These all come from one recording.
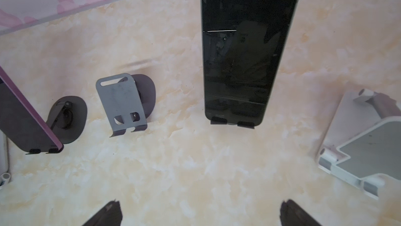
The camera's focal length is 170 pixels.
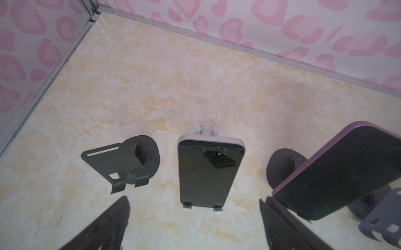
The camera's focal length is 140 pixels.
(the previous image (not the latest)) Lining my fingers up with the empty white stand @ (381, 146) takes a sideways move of seventeen centimetres to the right.
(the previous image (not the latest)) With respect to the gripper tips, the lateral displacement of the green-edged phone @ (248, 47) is five centimetres to the right.
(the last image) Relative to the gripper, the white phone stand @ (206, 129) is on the right.
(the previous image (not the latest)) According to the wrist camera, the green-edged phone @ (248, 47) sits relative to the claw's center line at seven centimetres up.
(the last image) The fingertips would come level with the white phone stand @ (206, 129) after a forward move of sixteen centimetres.
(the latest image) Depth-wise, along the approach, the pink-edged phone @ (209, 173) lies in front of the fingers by seven centimetres.
